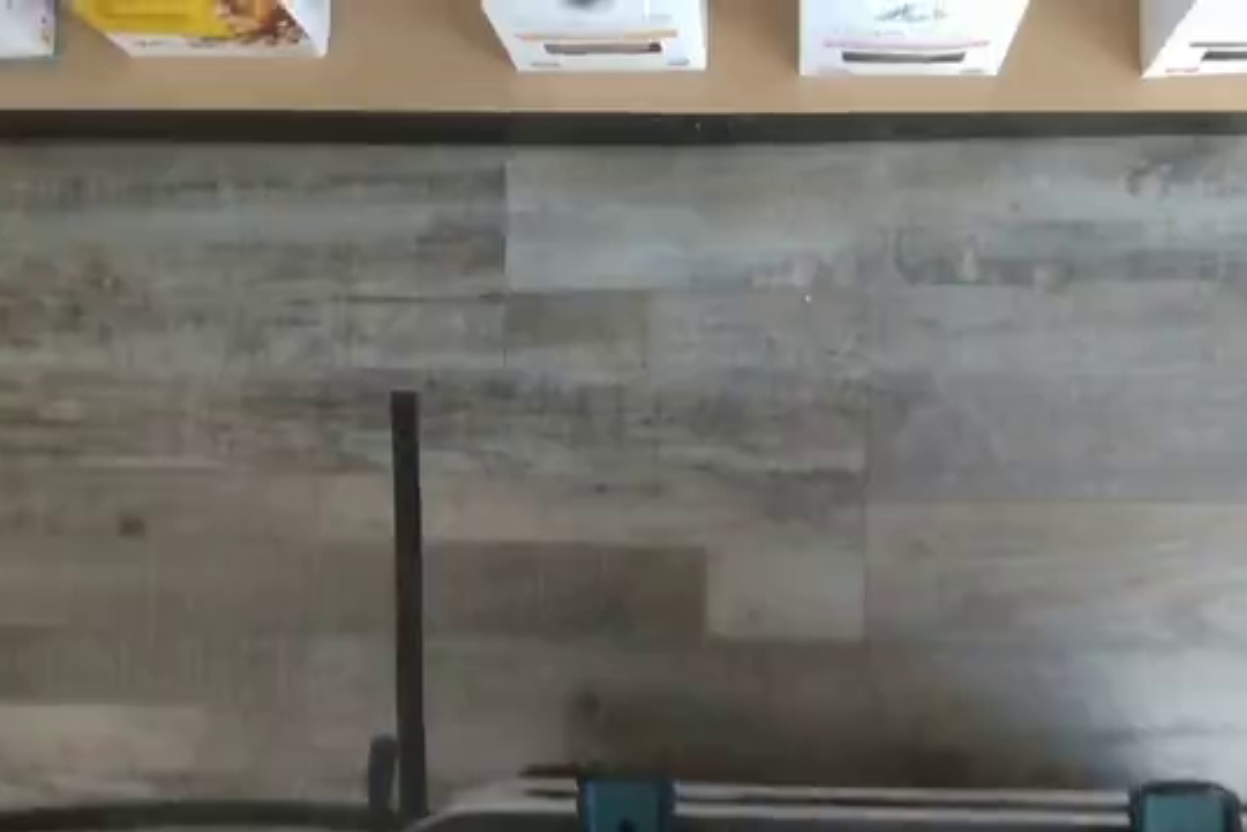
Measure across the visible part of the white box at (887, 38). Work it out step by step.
Real size ≈ 11.9 cm
Edge pixels: (800, 38), (1013, 38)
Size in the image = 1013 - 800 = 213 px
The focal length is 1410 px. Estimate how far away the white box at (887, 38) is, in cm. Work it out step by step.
Depth = focal length · real size / size in the image = 1410 · 11.9 / 213 = 78.8 cm
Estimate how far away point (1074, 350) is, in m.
0.929
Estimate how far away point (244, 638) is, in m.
0.994
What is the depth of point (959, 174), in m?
0.937
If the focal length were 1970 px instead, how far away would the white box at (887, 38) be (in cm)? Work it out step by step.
Depth = focal length · real size / size in the image = 1970 · 11.9 / 213 = 110.1 cm
